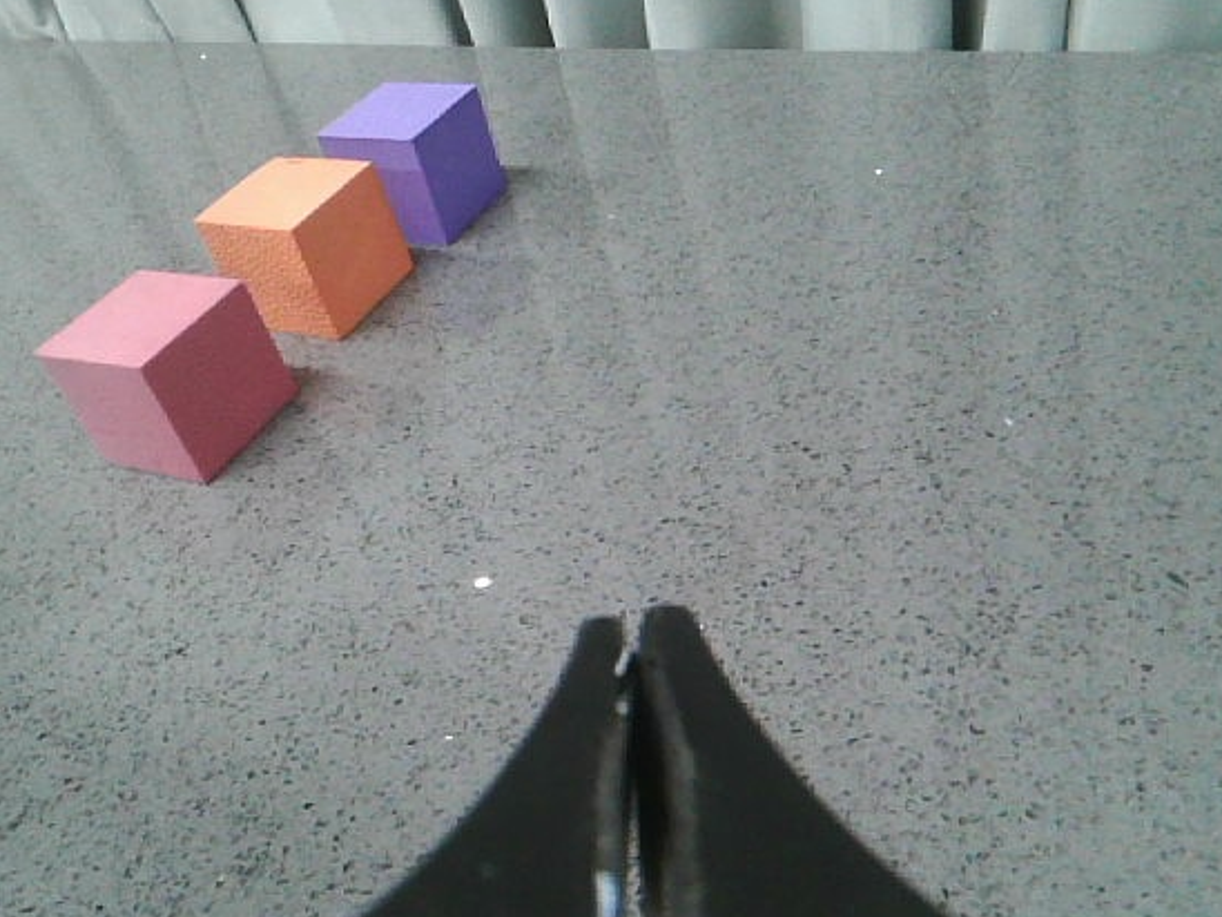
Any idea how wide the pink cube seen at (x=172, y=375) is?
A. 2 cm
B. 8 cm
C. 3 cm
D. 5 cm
B
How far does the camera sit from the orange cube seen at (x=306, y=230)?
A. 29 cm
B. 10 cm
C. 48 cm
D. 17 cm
C
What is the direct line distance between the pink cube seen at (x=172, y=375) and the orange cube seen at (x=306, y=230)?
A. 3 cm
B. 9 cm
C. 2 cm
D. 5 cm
B
